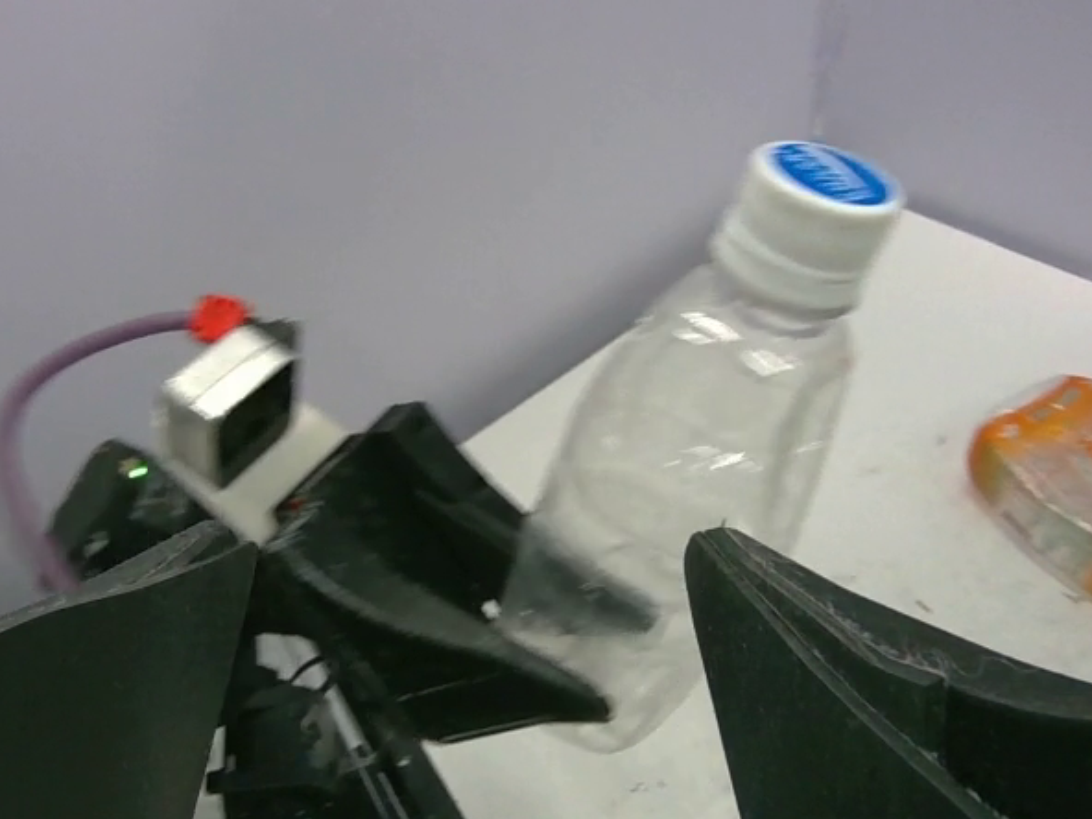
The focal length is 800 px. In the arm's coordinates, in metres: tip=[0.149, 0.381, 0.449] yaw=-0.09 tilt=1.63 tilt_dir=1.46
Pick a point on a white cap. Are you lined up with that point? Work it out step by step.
White cap: pixel (810, 220)
Spot straight below the gripper: below the image
Error right in the image ≈ 0.074 m
Error up in the image ≈ 0.039 m
Image right, in the arm's axes = (cos(yaw), sin(yaw)) = (cos(-0.09), sin(-0.09)) = (0.996, -0.090)
Image up, in the arm's axes = (-sin(yaw), cos(yaw)) = (0.090, 0.996)
Move = error right × image right + error up × image up = 0.074 × (0.996, -0.090) + 0.039 × (0.090, 0.996) = (0.077, 0.032) m
Goal = tip + move = (0.149, 0.381) + (0.077, 0.032) = (0.226, 0.413) m
Distance to move = √(0.077² + 0.032²) = 0.083 m
Lined up (within 0.02 m)? 0.083 ≥ 0.02, so no
